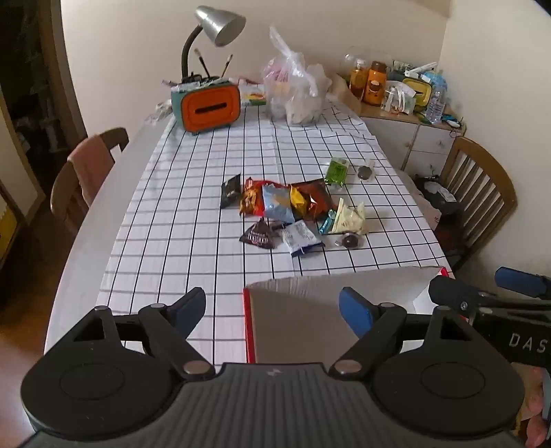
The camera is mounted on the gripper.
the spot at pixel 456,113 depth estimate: 95.4 cm
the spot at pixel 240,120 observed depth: 79.8 cm
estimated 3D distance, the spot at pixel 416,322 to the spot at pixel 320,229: 39.4 cm
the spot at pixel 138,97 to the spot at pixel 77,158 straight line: 52.0 cm
